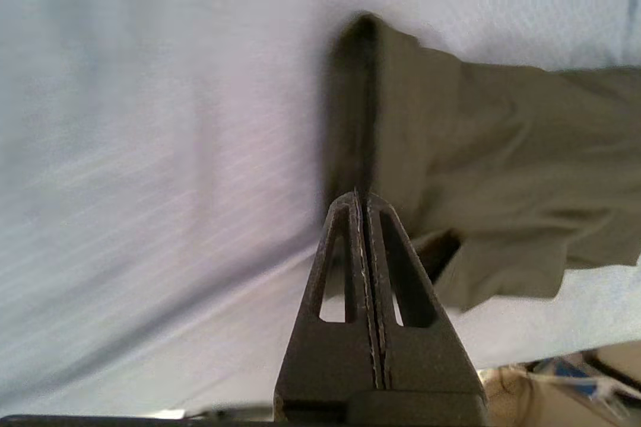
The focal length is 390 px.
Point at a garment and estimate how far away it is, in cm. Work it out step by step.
Position in the image: (524, 156)
Edges: (474, 305), (516, 66)
Size in pixels = sqrt((516 - 474)^2 + (305 - 66)^2) = 243 px
Real size: about 15.4 cm
Depth = focal length * real size / size in pixels = 390 * 15.4 / 243 = 24.7 cm
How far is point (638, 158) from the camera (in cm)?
27.5
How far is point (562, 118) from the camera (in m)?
0.25
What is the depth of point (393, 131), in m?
0.20
